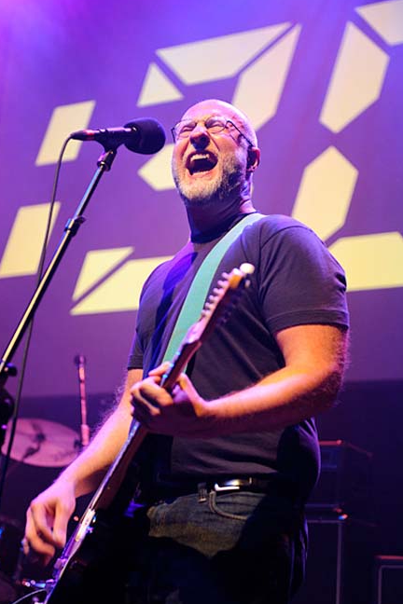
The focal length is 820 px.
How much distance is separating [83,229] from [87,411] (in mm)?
1140

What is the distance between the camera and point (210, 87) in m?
4.97

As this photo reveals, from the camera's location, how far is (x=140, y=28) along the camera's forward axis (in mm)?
5425

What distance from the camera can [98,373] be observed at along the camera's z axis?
4.76 meters

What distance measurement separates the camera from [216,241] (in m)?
2.37

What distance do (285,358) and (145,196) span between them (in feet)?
10.6

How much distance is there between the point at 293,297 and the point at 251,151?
2.81 feet

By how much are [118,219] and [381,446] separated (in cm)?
204

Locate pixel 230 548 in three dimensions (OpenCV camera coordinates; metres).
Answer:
(0.06, 0.53, 1.77)

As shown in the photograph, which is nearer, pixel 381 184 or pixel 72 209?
pixel 381 184

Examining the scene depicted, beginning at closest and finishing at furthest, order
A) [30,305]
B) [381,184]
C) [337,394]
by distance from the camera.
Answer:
1. [337,394]
2. [30,305]
3. [381,184]

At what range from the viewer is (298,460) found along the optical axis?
193 cm

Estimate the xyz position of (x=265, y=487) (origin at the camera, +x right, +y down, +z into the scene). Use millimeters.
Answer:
(144, 421, 1852)

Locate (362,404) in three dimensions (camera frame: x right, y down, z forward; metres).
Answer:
(0.90, 0.57, 4.58)

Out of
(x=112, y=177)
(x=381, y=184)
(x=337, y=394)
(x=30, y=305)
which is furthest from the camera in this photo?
(x=112, y=177)

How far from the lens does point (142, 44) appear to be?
538 centimetres

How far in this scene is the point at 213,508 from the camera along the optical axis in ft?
6.02

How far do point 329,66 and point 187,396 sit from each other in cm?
345

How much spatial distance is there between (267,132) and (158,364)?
9.05ft

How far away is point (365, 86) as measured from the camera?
4433 mm

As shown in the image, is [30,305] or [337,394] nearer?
[337,394]

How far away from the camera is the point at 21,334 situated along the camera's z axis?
7.13 ft
